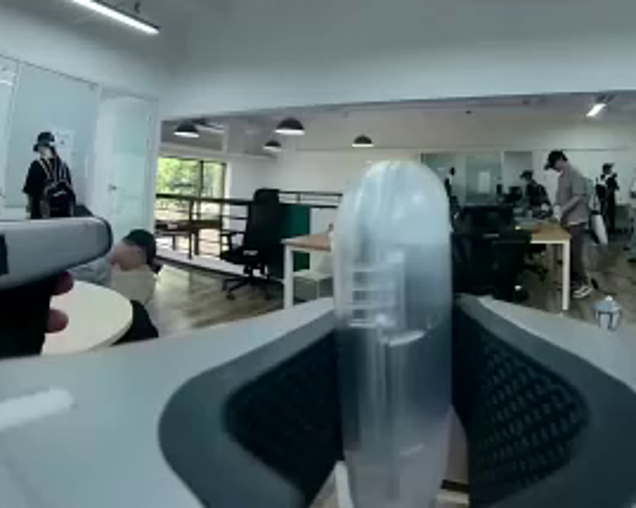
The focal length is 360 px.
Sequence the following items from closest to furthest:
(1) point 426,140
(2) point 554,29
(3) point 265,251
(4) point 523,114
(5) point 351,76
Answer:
(2) point 554,29 → (5) point 351,76 → (3) point 265,251 → (4) point 523,114 → (1) point 426,140

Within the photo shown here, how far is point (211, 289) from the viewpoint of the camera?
4.303m

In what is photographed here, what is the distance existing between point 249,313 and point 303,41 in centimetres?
308.7

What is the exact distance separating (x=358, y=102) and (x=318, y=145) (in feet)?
9.603

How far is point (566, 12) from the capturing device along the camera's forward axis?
7.416ft

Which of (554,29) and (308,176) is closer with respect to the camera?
(554,29)

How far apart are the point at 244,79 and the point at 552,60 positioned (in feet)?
12.372

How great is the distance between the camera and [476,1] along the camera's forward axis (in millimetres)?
2689

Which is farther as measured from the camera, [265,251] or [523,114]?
[523,114]

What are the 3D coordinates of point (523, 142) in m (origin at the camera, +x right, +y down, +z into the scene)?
(3.325, -1.673, 4.933)

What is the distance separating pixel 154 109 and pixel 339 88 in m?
3.162

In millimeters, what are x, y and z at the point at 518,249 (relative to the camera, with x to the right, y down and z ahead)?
(1060, 27, 1747)

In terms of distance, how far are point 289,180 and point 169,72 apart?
2.970 metres

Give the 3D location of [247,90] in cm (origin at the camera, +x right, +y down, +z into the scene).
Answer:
(-100.5, -203.4, 437.4)

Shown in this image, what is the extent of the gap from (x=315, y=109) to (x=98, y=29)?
10.499ft

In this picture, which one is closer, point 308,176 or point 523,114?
point 523,114

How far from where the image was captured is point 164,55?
492.2 centimetres

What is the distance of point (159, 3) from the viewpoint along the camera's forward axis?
4.160 meters

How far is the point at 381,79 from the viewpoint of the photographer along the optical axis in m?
3.405

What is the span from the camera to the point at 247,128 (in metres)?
6.207

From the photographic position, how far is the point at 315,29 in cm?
370.7

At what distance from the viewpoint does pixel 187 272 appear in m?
4.950

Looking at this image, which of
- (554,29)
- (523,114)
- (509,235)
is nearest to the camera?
(509,235)
